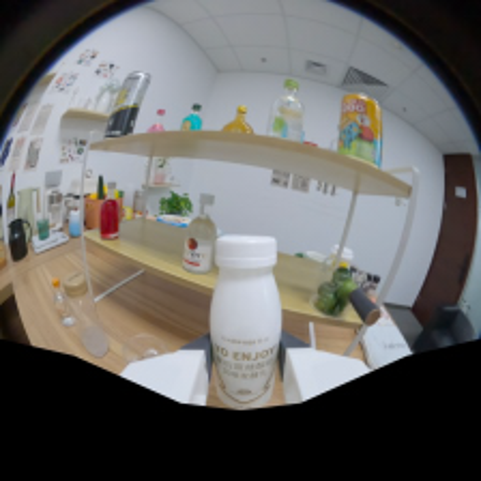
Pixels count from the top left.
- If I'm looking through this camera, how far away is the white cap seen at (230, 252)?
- 9.6 cm
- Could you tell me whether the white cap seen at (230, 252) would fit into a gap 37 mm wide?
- yes
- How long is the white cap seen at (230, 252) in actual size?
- 3.3 cm
